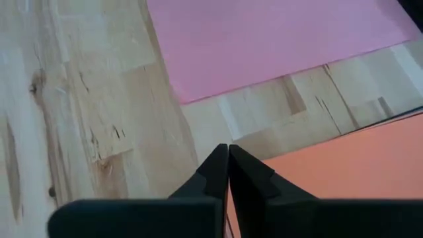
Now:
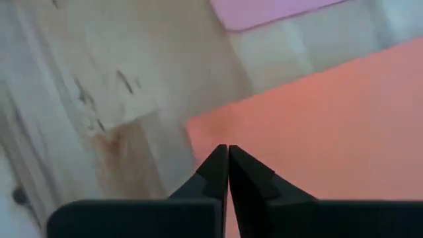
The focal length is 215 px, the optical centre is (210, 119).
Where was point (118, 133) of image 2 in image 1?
[108, 160]
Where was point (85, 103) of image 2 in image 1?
[93, 143]
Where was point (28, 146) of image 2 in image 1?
[61, 165]
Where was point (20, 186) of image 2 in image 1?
[53, 186]
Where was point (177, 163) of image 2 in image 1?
[139, 182]
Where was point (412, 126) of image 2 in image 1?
[318, 169]
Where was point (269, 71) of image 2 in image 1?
[206, 127]
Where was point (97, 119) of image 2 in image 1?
[98, 152]
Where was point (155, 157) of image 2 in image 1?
[127, 177]
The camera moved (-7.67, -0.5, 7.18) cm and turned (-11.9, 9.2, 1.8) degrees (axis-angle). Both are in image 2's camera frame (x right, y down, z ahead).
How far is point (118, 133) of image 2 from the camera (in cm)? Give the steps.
In image 1: (108, 160)
Lens distortion: small
Corrected for the turn = (108, 160) rotated by (11.9, -9.2, -1.8) degrees = (65, 120)
Disparity in x = 65 - 118 = -53 px
Pixels from centre = 65 - 210 = -145 px
Depth = (focal length * move right - pixels from centre * move ahead) / disparity = (215 * (-7.67) - (-145) * 7.18) / (-53) = (-1649.05 - (-1041.1)) / (-53) = -607.95 / (-53) = 11.5 cm
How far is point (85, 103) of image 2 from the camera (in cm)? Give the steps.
In image 1: (93, 143)
Lens distortion: small
Corrected for the turn = (93, 143) rotated by (11.9, -9.2, -1.8) degrees = (44, 103)
Disparity in x = 44 - 85 = -41 px
Pixels from centre = 44 - 210 = -166 px
Depth = (focal length * move right - pixels from centre * move ahead) / disparity = (215 * (-7.67) - (-166) * 7.18) / (-41) = (-1649.05 - (-1191.88)) / (-41) = -457.17 / (-41) = 11.2 cm
